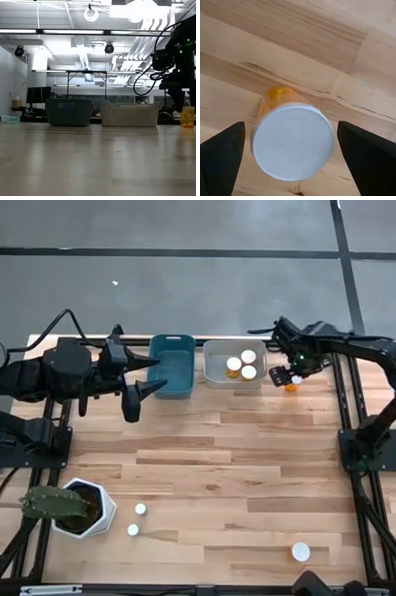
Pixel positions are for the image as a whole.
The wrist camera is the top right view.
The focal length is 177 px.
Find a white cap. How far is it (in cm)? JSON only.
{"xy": [293, 140], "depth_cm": 9.2}
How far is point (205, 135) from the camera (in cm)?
15.9
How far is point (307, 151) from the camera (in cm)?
9.4
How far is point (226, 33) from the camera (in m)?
0.139
